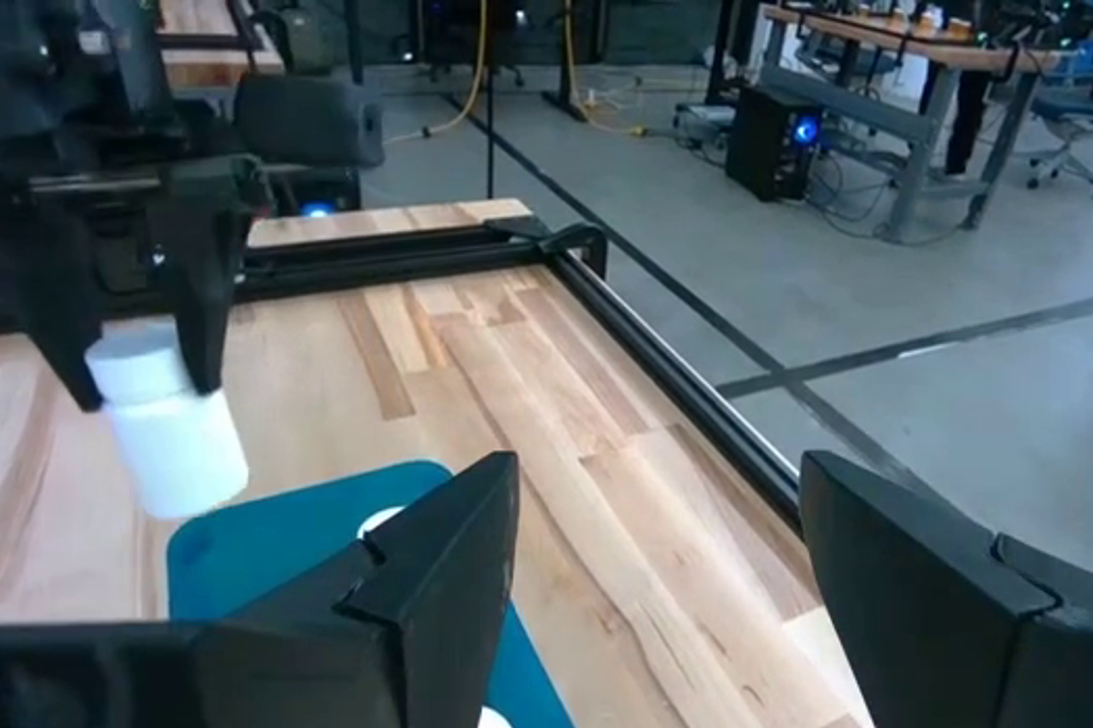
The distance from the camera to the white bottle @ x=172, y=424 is 24.9 cm.
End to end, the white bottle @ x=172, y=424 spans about 7.5 cm.
